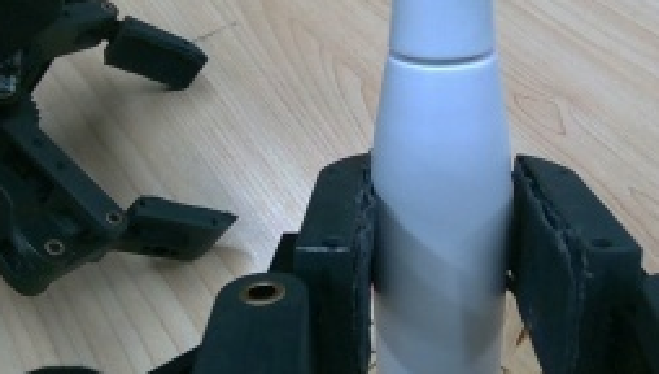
<question>In this picture, how far from the camera is the spot at pixel (76, 196)? No need to be exact.</question>
<answer>around 19 cm</answer>
<question>How far from the camera would you say the spot at pixel (359, 144) is? No need to be exact.</question>
<answer>around 25 cm</answer>
<question>Find the distance between the spot at pixel (76, 68) and the camera. No need to be exact.</question>
<answer>around 30 cm</answer>
